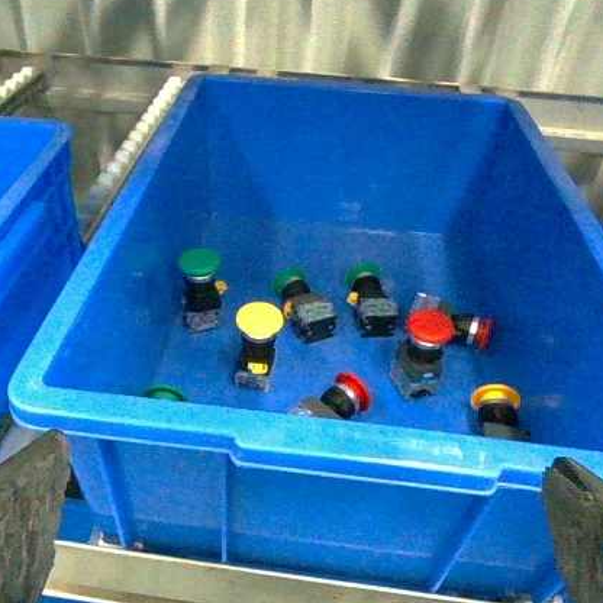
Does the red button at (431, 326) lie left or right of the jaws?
right
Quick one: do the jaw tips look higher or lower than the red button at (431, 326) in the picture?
lower
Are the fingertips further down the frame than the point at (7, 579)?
no
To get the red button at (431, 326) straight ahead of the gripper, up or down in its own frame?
down
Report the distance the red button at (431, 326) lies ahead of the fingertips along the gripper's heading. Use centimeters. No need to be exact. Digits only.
35
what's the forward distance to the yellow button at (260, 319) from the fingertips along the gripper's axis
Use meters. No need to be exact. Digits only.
0.36
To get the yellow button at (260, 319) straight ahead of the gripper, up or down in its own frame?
down
